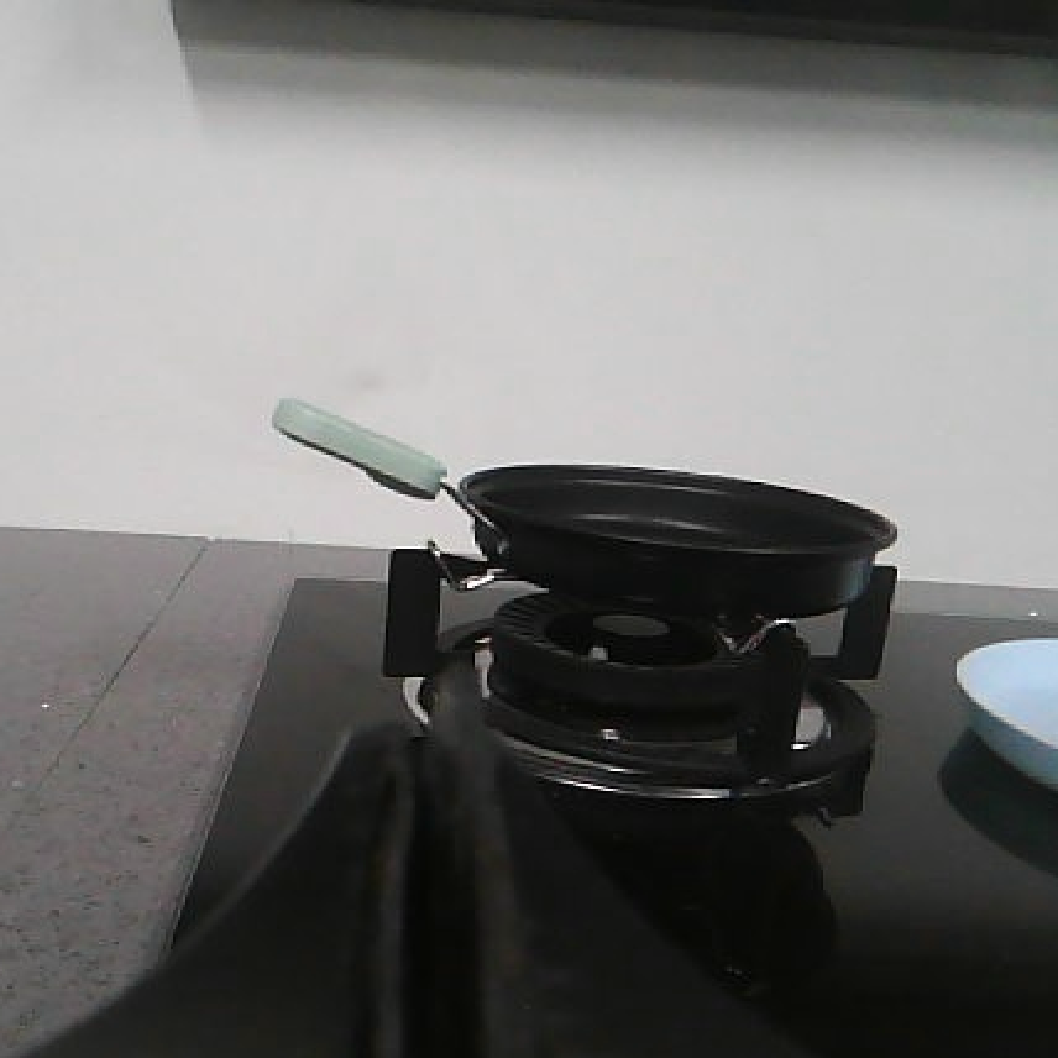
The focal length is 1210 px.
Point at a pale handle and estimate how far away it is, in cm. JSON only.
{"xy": [357, 443], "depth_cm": 42.0}
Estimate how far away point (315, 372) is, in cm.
72.1
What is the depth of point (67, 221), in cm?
69.2
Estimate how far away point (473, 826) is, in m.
0.093
